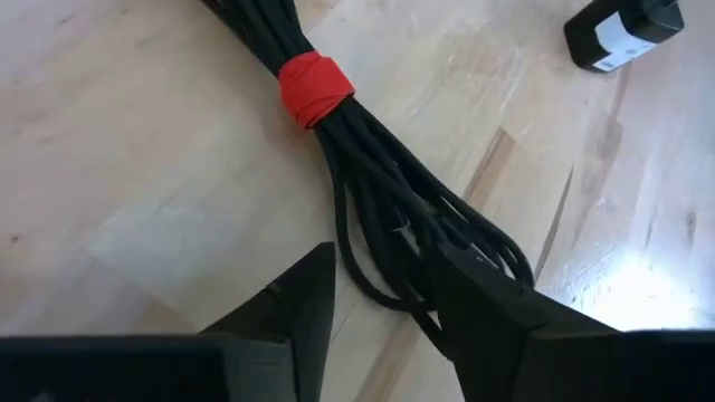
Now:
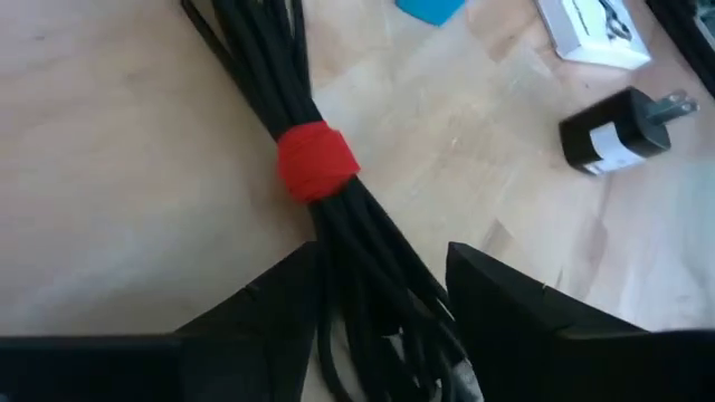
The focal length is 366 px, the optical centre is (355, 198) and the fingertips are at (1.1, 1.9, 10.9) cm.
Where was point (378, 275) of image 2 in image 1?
[385, 181]
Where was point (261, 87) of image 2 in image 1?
[256, 31]
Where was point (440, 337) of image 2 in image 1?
[442, 228]
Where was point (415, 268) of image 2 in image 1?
[419, 177]
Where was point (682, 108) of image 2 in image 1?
out of view
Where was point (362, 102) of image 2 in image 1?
[354, 32]
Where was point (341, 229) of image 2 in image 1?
[344, 143]
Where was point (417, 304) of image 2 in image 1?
[422, 203]
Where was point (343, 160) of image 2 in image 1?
[337, 82]
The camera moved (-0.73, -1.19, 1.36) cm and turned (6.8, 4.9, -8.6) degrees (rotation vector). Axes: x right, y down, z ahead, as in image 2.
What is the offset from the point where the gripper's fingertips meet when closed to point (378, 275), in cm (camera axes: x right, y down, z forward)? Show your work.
In image 1: (385, 181)
Lens distortion: small
Without the rotation = (385, 181) rotated by (-6.8, -4.9, 8.6) degrees = (353, 227)
Shift in y = 227 - 275 = -48 px
Pixels from centre = 227 - 198 = 29 px
Depth = (focal length * move down - pixels from centre * move ahead) / shift = (366 * (-1.19) - 29 * 1.36) / (-48) = (-435.54 - 39.44) / (-48) = -474.98 / (-48) = 9.9 cm
Right of the camera = (x - centre x) * depth / focal length = (378 - 355) * 9.9 / 366 = 0.6 cm
Down from the camera = (y - centre y) * depth / focal length = (275 - 198) * 9.9 / 366 = 2.1 cm
From the fingertips = (right, down, depth) - fingertips = (0.6, 2.1, 9.9) - (1.1, 1.9, 10.9) = (-0.5, 0.2, -1.0) cm
Between the fingers? yes
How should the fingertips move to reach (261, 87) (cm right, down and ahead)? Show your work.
In image 1: (256, 31)
Lens distortion: small
Without the rotation = (256, 31) rotated by (-6.8, -4.9, 8.6) degrees = (250, 63)
Shift in y = 63 - 87 = -24 px
Pixels from centre = 63 - 198 = -135 px
Depth = (focal length * move down - pixels from centre * move ahead) / shift = (366 * (-1.19) - (-135) * 1.36) / (-24) = (-435.54 - (-183.6)) / (-24) = -251.94 / (-24) = 10.5 cm
Right of the camera = (x - centre x) * depth / focal length = (261 - 355) * 10.5 / 366 = -2.7 cm
Down from the camera = (y - centre y) * depth / focal length = (87 - 198) * 10.5 / 366 = -3.2 cm
From the fingertips = (right, down, depth) - fingertips = (-2.7, -3.2, 10.5) - (1.1, 1.9, 10.9) = (-3.8, -5.1, -0.4) cm
Between the fingers? no
